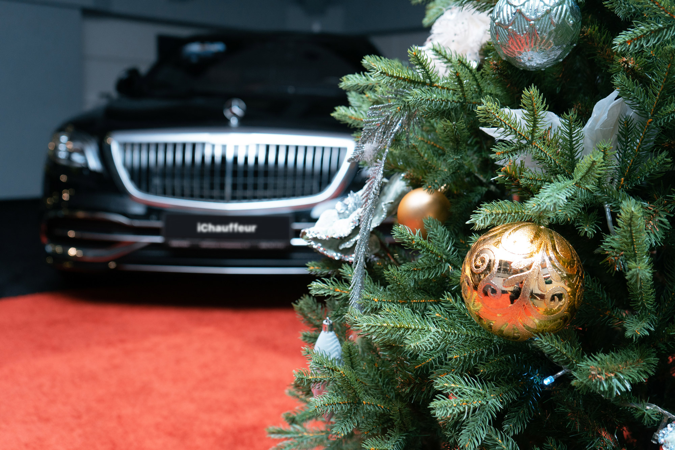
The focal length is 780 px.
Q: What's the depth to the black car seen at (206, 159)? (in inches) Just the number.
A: 133.6
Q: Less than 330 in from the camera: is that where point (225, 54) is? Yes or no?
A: yes
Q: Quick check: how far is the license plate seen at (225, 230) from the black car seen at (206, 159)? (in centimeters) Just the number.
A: 33.1
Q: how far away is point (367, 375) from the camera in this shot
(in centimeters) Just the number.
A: 167.1
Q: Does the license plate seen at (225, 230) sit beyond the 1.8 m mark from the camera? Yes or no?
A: yes
